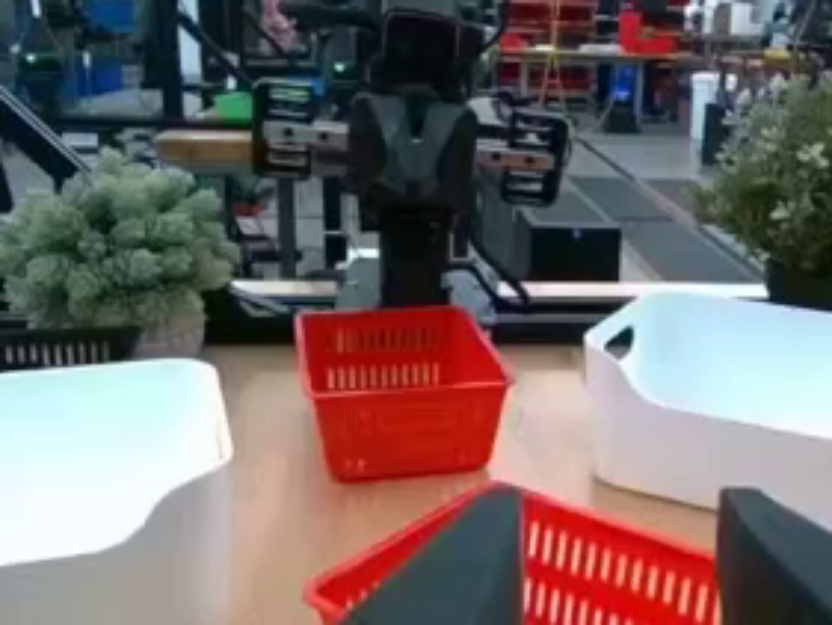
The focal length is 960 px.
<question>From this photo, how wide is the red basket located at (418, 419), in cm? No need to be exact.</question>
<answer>11</answer>
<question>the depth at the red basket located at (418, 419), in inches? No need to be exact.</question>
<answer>21</answer>
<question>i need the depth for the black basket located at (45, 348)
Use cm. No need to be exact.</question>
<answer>60</answer>
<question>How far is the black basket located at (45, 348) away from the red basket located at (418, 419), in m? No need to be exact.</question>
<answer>0.26</answer>
